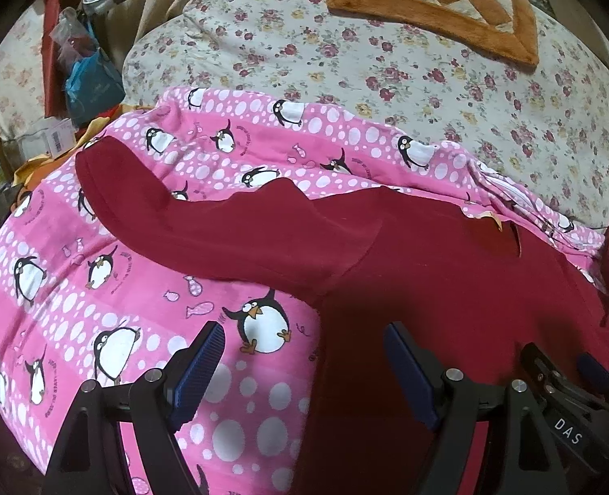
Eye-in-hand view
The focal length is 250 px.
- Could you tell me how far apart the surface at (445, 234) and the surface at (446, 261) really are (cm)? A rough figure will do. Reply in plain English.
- About 5 centimetres.
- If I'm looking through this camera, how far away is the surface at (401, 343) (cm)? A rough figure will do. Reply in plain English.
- Estimated at 9 centimetres.
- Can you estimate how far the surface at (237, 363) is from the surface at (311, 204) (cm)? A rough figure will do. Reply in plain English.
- I'd say 15 centimetres.
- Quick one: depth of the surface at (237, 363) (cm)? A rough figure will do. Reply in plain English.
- Its depth is about 13 centimetres.
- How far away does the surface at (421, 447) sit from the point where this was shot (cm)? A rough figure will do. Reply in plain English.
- That's 9 centimetres.
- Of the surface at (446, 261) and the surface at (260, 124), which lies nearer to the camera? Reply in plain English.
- It's the surface at (446, 261).
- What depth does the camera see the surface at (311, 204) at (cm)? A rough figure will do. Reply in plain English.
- Its depth is about 22 centimetres.
